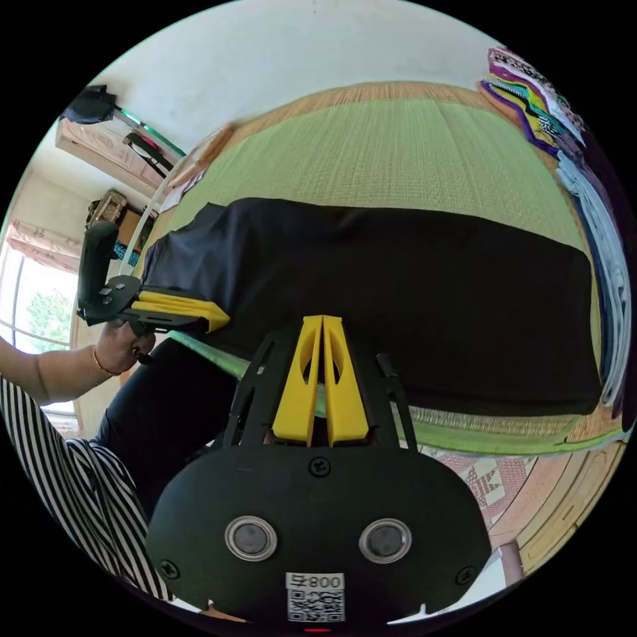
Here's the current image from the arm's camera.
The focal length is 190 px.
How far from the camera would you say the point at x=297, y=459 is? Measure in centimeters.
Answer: 4.6 cm
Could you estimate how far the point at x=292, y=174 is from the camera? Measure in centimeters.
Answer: 33.3 cm
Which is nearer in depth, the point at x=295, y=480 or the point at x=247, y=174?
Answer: the point at x=295, y=480
